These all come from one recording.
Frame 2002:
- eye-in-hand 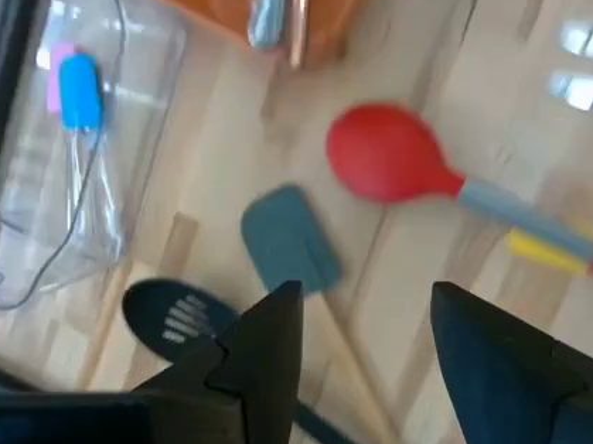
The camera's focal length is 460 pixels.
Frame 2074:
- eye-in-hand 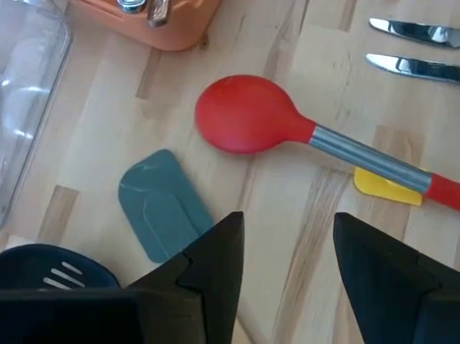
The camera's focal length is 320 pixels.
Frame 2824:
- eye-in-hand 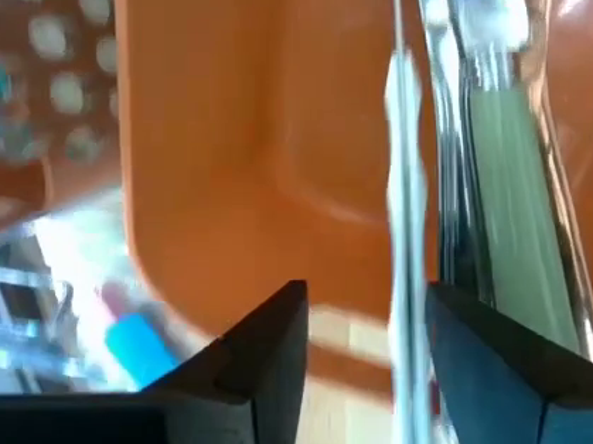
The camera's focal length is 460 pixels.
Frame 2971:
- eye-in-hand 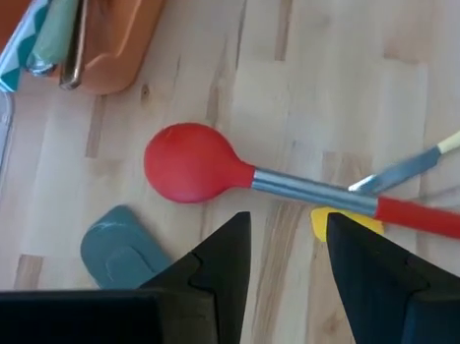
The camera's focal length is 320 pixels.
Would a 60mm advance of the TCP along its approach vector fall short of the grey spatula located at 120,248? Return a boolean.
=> True
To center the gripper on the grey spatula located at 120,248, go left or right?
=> Left
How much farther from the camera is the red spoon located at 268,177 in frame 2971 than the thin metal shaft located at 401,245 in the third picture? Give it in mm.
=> 120mm
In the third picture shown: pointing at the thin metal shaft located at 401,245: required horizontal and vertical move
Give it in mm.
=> 10mm to the right; 6mm up
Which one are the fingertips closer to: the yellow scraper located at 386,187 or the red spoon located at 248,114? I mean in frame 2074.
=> The red spoon
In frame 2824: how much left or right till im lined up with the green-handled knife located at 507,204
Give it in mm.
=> 32mm to the right
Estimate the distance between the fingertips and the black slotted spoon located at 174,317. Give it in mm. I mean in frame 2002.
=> Roughly 300mm
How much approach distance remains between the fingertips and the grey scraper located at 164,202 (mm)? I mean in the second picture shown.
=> Roughly 150mm
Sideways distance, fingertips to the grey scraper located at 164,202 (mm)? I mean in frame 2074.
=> 93mm to the left
